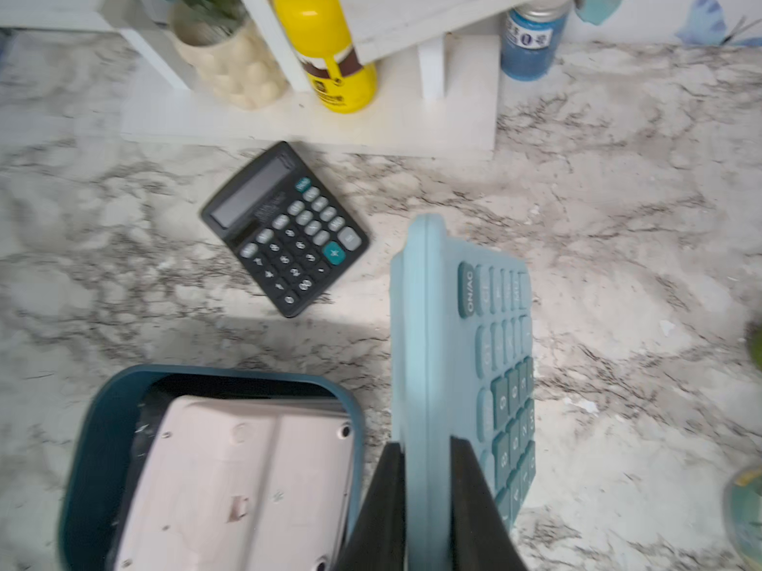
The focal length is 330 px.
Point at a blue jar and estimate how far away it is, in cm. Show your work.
Location: (534, 25)
Endpoints: (504, 22), (560, 39)
Apparent size = sqrt((560 - 504)**2 + (39 - 22)**2) = 59 px
Actual size ~ 6.1 cm
Depth = focal length * actual size / apparent size = 330 * 6.1 / 59 = 34.1 cm
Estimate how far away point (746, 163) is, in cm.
34.9
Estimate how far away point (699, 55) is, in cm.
38.2
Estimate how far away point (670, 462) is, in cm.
29.4
